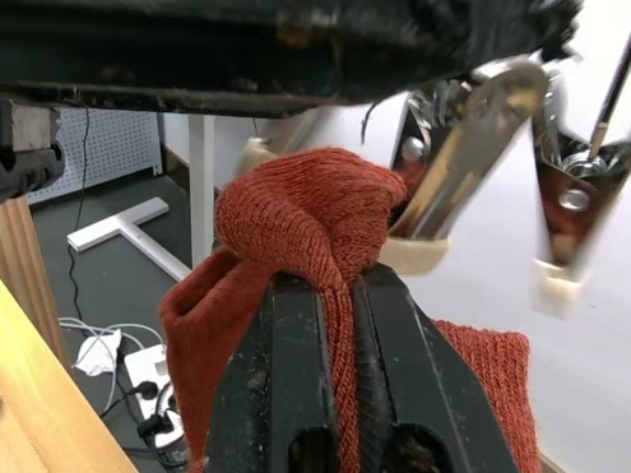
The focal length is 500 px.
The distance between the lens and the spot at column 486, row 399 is 6.7 cm.
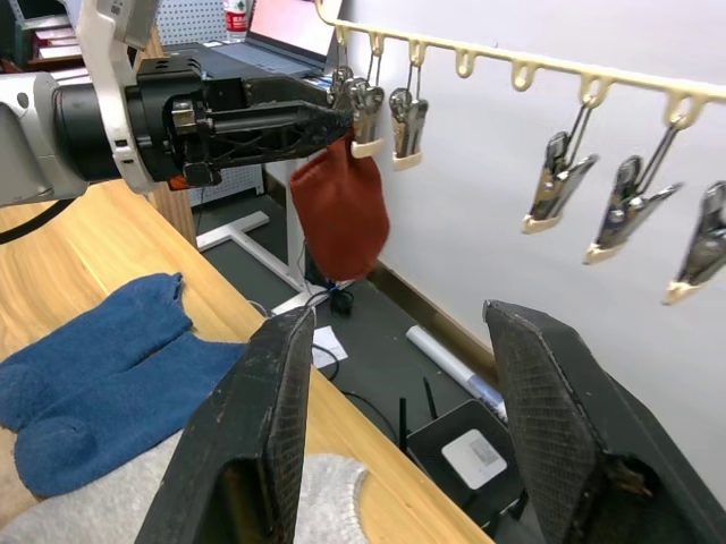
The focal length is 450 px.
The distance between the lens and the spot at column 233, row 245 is 148.7 cm.
